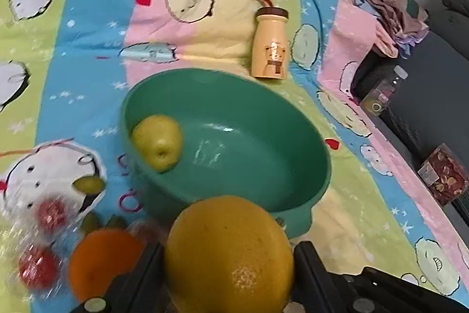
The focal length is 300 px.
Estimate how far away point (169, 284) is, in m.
0.107
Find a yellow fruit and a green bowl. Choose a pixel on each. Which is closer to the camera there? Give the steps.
Yellow fruit: pixel (228, 255), depth ≈ 9.5 cm
Green bowl: pixel (249, 144), depth ≈ 37.1 cm
Comparison: 9.5 < 37.1
Closer: yellow fruit
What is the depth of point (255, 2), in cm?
50.7
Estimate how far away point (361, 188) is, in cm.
42.6
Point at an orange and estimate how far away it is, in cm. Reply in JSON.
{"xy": [107, 253], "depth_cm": 17.2}
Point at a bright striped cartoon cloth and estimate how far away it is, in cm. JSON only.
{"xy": [6, 42], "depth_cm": 33.2}
